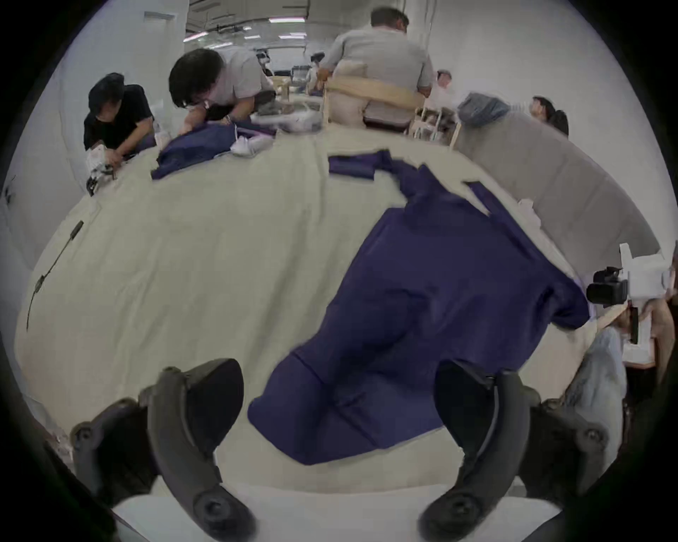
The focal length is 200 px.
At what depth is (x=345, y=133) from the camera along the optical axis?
2.142 feet

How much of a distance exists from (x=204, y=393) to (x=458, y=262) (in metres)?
0.312

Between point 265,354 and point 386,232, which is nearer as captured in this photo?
point 265,354

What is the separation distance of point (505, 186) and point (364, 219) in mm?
842

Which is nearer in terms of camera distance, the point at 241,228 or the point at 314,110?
the point at 241,228

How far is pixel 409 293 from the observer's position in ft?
0.718

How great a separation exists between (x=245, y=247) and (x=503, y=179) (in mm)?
1040

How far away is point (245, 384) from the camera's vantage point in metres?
0.150

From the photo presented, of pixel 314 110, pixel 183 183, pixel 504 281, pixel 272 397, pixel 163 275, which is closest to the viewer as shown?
pixel 272 397

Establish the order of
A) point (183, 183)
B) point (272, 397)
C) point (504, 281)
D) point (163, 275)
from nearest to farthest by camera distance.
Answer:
point (272, 397) < point (163, 275) < point (504, 281) < point (183, 183)

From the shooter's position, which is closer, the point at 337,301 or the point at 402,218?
the point at 337,301

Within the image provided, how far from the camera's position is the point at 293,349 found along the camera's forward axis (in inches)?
6.95

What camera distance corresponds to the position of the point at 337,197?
0.338 metres

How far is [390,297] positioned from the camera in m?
0.213

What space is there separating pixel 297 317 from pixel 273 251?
9.4cm

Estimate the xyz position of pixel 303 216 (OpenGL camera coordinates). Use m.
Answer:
(-0.054, 0.084, -0.293)

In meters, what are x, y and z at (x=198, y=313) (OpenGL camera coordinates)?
(-0.151, -0.045, -0.179)

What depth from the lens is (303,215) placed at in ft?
0.966

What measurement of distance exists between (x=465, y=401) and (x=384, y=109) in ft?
3.617

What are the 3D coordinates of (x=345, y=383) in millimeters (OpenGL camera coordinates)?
(5, -98, -160)

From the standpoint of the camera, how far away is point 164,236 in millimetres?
231

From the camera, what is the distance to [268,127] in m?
0.504

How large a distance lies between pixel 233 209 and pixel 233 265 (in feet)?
0.393
